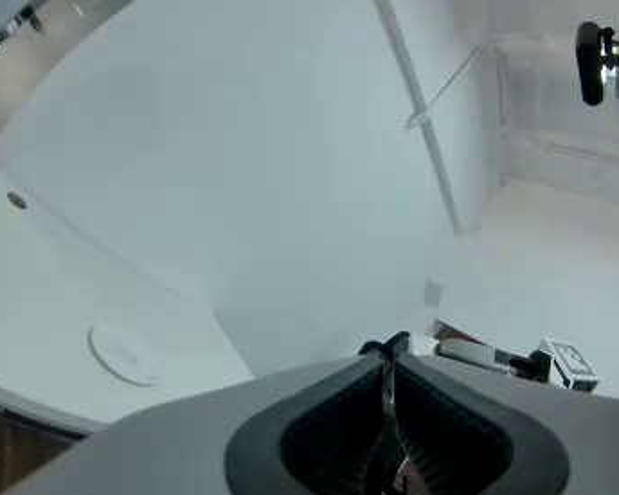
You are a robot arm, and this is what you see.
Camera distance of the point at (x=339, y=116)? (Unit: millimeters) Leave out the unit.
1084
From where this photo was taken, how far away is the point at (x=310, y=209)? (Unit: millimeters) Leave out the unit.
1191
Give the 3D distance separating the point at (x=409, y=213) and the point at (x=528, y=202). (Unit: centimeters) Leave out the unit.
143
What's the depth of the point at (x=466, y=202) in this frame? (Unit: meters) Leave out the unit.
1.89
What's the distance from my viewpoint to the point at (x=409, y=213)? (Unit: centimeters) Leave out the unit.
161
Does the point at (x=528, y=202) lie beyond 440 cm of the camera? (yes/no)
no
